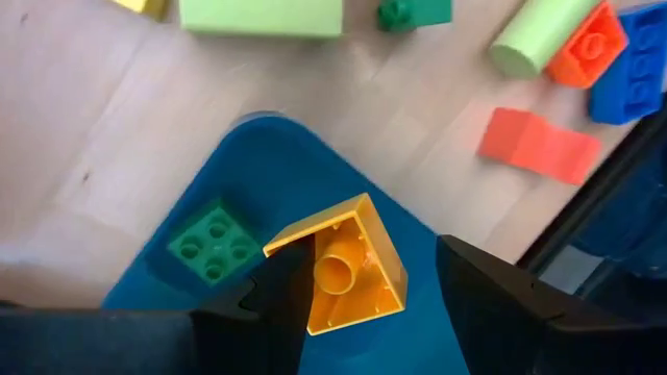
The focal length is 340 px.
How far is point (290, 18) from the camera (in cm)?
12.7
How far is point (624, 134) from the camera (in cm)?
24.6
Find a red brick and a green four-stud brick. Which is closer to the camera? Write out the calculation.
Red brick: at (540, 146), depth ≈ 20.1 cm
Green four-stud brick: at (214, 243), depth ≈ 16.1 cm
Compare the depths: 16.1 < 20.1
Answer: green four-stud brick
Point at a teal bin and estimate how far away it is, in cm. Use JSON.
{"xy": [261, 188], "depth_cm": 18.1}
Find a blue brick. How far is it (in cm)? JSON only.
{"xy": [636, 72], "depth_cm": 20.0}
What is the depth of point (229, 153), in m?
0.170
